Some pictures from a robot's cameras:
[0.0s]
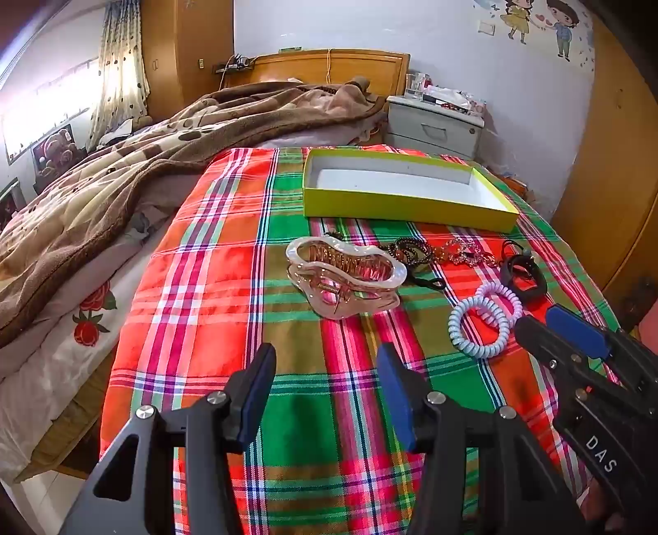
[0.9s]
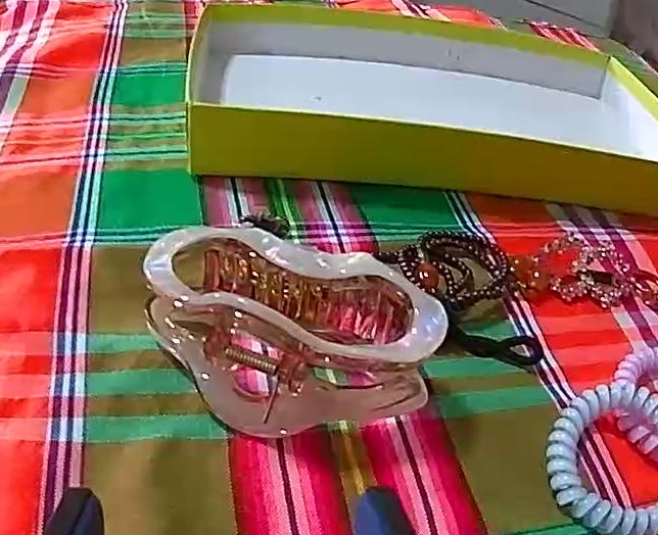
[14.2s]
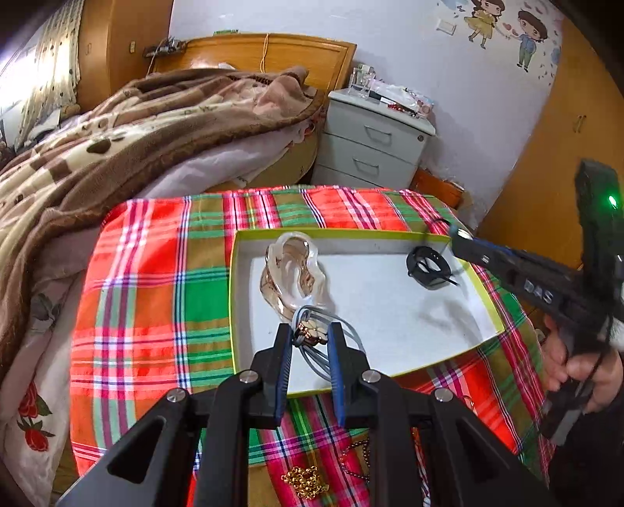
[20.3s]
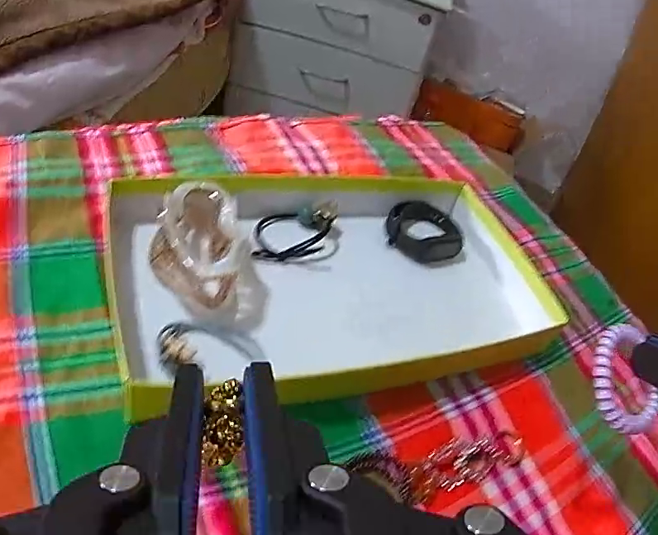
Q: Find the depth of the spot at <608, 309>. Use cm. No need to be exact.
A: 41 cm
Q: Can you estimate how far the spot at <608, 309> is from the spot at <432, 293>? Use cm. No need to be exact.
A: 19 cm
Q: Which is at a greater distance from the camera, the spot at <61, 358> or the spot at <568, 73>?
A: the spot at <568, 73>
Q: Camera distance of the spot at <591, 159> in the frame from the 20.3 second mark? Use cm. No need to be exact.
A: 136 cm
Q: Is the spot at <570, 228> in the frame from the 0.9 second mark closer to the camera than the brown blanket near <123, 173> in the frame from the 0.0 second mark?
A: yes
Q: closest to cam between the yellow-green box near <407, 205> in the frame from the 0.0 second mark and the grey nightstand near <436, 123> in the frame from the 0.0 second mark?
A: the yellow-green box
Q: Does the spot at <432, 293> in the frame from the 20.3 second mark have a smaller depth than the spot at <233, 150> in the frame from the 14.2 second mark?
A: yes
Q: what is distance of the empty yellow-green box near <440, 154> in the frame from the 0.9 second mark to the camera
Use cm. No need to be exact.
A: 27 cm
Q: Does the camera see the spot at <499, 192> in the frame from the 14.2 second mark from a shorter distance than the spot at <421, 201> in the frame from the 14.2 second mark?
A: no
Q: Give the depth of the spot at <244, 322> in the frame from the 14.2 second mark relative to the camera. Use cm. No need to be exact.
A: 19 cm
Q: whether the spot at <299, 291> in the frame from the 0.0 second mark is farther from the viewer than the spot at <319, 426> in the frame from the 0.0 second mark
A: yes
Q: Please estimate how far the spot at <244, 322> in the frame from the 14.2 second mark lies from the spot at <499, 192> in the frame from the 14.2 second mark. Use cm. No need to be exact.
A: 154 cm
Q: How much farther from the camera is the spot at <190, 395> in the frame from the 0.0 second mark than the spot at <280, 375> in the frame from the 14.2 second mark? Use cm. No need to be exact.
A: 5 cm
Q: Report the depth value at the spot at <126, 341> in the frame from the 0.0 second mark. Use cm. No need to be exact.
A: 15 cm
